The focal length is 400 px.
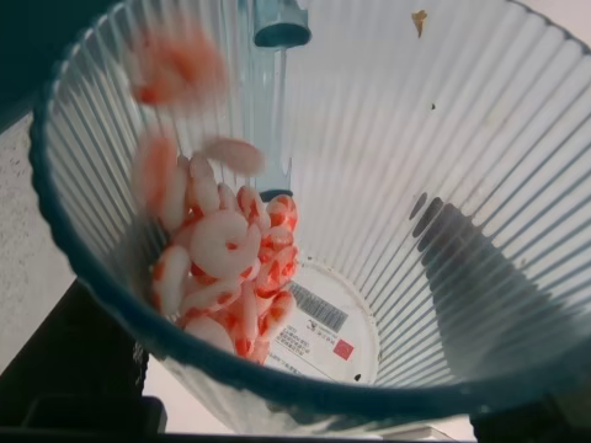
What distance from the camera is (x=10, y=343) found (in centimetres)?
35.7

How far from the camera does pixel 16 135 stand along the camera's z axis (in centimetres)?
23.2

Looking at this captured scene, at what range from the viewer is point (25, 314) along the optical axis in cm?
35.8

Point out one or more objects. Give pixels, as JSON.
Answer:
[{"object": "translucent blue-green ribbed cup", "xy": [388, 209]}]

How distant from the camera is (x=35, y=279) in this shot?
34.5 cm

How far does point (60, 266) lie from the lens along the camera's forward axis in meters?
0.384

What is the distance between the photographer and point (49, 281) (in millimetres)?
373

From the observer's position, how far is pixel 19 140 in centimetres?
23.6
